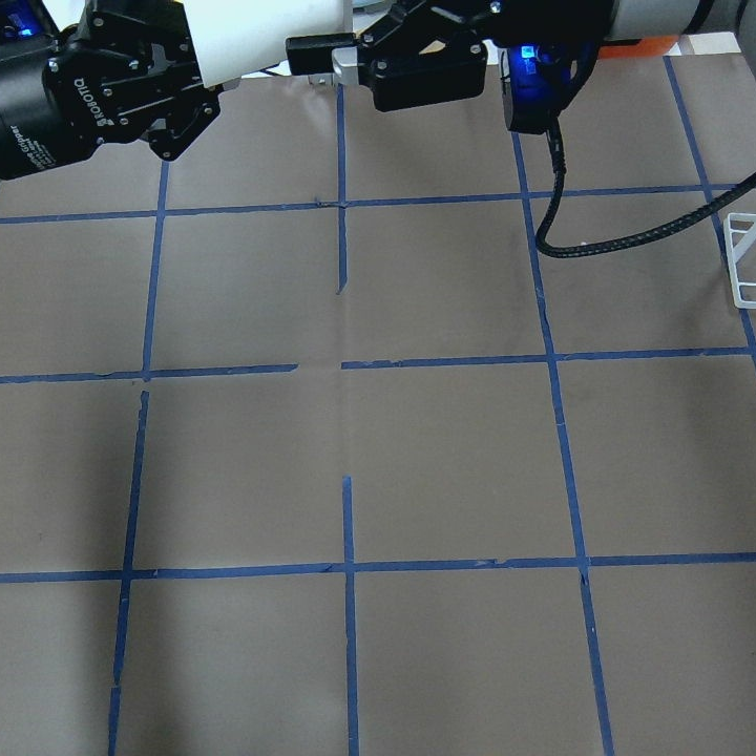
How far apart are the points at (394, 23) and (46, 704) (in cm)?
70.7
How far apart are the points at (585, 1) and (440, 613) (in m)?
0.585
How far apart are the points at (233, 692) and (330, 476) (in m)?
0.244
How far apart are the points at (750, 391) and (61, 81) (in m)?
0.786
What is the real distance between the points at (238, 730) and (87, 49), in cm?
61.9
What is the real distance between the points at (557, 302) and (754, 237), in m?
0.256
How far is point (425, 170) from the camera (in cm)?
99.5
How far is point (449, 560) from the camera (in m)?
0.782
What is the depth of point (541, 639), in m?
0.745
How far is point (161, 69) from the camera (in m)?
0.426
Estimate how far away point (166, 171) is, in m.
1.021
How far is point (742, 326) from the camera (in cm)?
87.3
